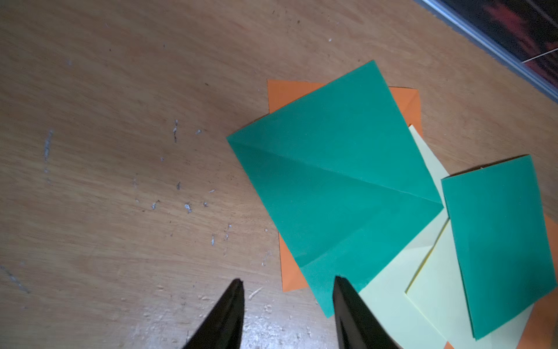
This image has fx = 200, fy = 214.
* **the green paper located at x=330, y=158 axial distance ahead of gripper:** 13.0cm
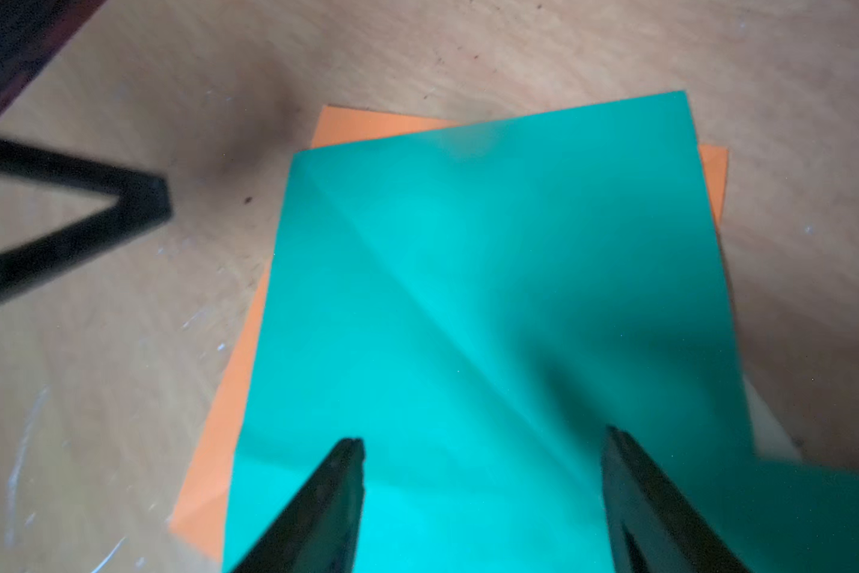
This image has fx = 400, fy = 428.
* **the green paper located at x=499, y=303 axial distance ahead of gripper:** 6.6cm
